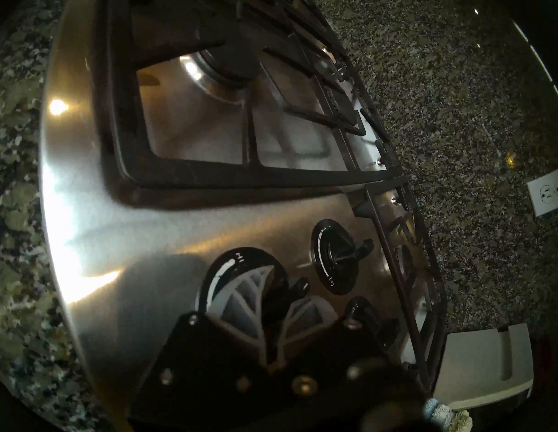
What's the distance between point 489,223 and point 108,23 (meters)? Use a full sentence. A string stretched from point 489,223 to point 108,23 would measure 0.602 m.
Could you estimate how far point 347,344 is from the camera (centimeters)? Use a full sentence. Relative to the camera, point 347,344 sits at a depth of 6.6 cm.
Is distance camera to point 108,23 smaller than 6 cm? Nope
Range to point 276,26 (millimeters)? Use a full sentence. The camera is separated from point 276,26 by 251 mm.
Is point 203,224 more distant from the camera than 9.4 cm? Yep
